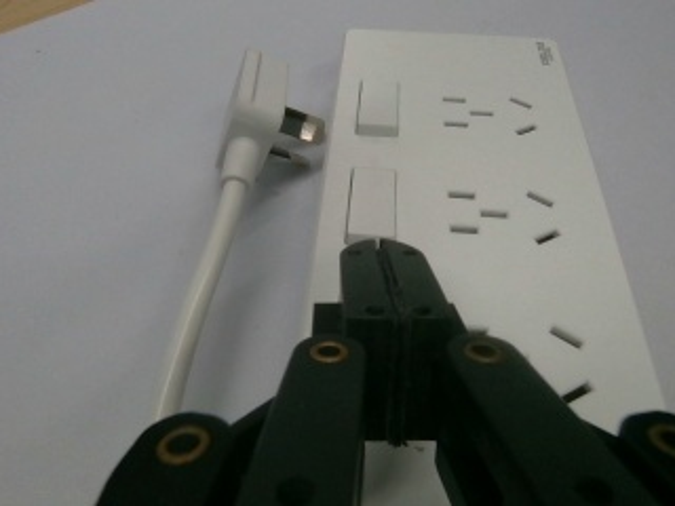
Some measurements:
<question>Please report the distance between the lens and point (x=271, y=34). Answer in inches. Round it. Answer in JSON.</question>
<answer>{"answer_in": 9}</answer>
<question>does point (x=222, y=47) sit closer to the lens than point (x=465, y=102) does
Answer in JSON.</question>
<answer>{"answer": false}</answer>
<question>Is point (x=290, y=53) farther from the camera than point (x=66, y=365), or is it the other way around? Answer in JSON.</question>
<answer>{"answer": "point (x=290, y=53)"}</answer>
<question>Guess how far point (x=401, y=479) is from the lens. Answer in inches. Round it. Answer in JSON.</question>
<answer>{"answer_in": 3}</answer>
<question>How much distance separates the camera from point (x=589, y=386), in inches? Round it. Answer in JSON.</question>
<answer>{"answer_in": 4}</answer>
